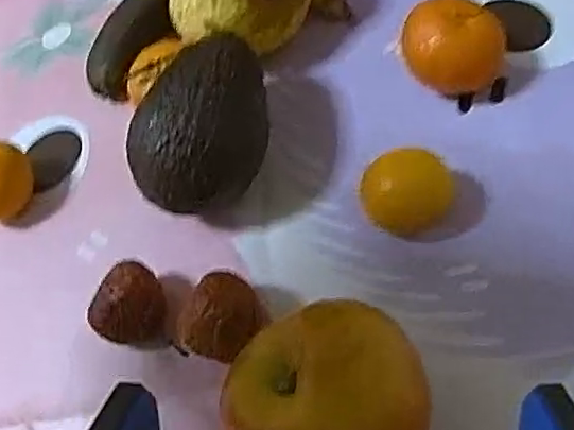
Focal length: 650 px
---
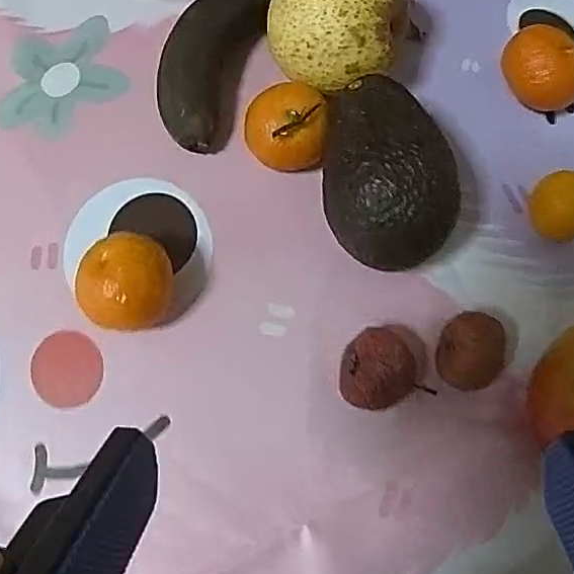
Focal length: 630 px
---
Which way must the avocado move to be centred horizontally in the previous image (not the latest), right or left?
right

